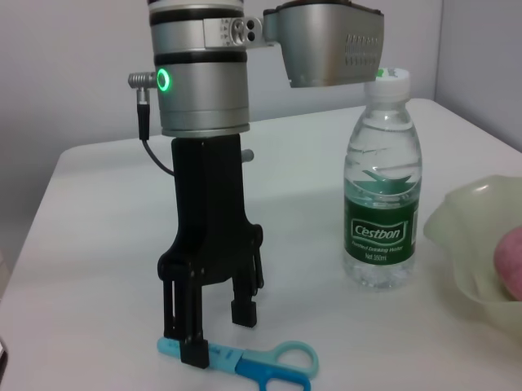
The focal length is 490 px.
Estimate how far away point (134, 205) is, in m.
0.582
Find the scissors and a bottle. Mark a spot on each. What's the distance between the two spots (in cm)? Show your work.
Scissors: at (256, 366), depth ≈ 34.7 cm
Bottle: at (383, 163), depth ≈ 36.6 cm
Gap across the image ≈ 17.1 cm
Depth gap = 36.6 - 34.7 = 1.9 cm
Distance = √(gap across the image² + depth gap²) = √(17.1² + 1.9²) = 17.2 cm
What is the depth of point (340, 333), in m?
0.378
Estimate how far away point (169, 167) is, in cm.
66.9
